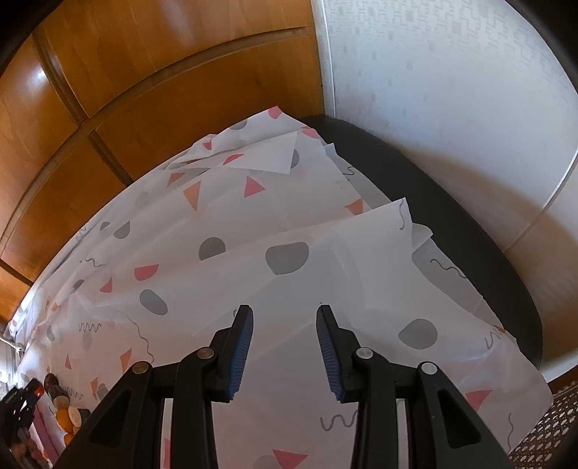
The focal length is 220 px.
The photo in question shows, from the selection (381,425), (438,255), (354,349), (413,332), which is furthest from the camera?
(438,255)

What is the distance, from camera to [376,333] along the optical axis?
149 mm

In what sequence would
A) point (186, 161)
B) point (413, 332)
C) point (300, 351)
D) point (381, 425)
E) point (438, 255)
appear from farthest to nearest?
point (186, 161), point (438, 255), point (300, 351), point (413, 332), point (381, 425)

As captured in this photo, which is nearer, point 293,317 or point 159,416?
point 159,416

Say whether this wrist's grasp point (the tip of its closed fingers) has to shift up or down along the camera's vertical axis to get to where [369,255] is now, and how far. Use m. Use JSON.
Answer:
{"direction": "up", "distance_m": 0.034}

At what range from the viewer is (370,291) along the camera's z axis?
0.143m

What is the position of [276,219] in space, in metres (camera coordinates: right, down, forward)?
(-0.008, -0.034, 0.234)

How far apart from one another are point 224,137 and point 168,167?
0.112 meters

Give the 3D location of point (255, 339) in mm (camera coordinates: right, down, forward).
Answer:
(-24, 73, 173)

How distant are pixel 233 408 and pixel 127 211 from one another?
12.61 inches

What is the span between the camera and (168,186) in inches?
11.52

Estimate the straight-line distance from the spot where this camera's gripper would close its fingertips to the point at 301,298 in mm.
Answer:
38

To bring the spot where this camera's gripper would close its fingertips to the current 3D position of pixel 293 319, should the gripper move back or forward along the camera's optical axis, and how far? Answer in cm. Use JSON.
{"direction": "forward", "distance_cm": 4.4}

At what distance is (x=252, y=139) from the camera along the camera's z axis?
252mm

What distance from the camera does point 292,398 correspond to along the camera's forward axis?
0.148 m

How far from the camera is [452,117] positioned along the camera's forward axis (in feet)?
0.563

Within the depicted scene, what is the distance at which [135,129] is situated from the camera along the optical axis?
0.240 meters

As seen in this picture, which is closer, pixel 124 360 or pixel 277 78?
pixel 124 360

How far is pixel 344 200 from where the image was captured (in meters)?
0.237

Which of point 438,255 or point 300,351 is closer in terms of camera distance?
point 300,351

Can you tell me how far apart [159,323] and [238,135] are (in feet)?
0.777

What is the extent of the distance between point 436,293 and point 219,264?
192 mm

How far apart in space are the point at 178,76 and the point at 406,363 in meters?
0.428

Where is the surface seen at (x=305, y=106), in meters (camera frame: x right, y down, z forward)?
(0.041, -0.278, 0.361)

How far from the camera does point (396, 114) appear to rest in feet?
0.823

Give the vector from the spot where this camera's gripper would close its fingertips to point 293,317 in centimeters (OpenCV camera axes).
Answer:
(0.7, 1.6, 4.3)

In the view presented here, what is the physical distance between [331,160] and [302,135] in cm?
4.8
